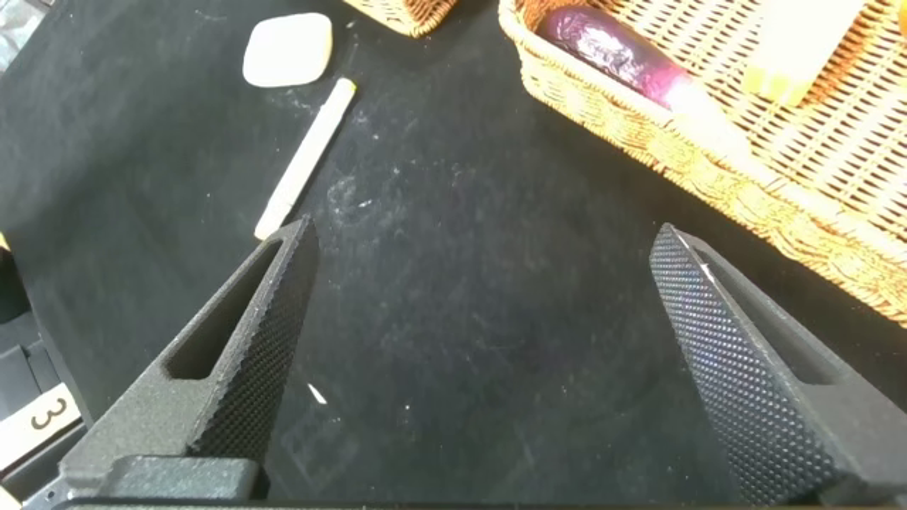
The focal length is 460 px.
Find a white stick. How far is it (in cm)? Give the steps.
Location: (316, 140)
Opposite edges: (261, 238), (349, 81)
Size in pixels = √((349 − 261)² + (238 − 81)²) = 180 px
Real size ≈ 15.5 cm
Distance = focal length × real size / size in pixels = 460 × 15.5 / 180 = 39.6 cm
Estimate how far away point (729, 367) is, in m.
0.092
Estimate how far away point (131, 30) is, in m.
0.551
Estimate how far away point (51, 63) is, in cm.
60.1
